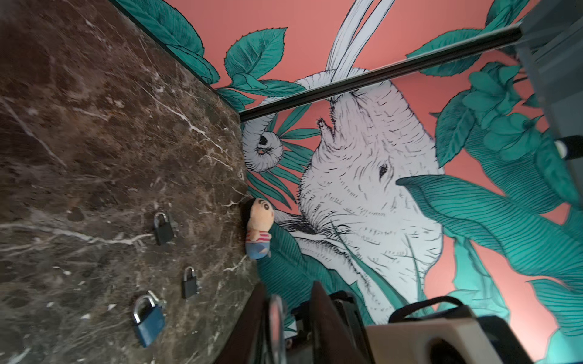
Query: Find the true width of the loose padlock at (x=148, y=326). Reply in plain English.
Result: That'd be about 45 millimeters.
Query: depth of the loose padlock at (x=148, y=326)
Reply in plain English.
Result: Roughly 295 millimeters.
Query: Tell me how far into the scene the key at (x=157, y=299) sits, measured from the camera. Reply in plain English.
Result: 329 millimeters from the camera.
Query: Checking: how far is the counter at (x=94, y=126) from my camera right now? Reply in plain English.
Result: Depth: 288 millimeters.
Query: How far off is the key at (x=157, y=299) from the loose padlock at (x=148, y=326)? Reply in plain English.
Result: Close to 39 millimeters.
